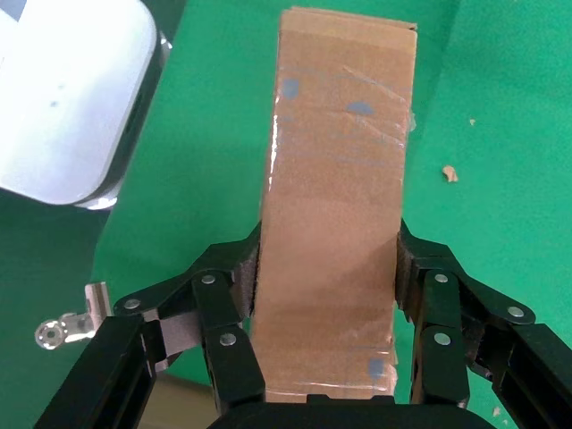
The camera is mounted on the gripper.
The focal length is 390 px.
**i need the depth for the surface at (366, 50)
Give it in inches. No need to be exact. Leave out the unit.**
6

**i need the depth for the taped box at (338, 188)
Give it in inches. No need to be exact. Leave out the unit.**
6

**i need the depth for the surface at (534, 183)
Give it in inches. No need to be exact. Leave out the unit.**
15

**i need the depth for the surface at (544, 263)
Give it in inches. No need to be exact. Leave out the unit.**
15

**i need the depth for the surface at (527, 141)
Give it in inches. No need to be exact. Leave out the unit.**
16

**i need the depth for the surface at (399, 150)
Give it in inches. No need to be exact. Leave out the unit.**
6

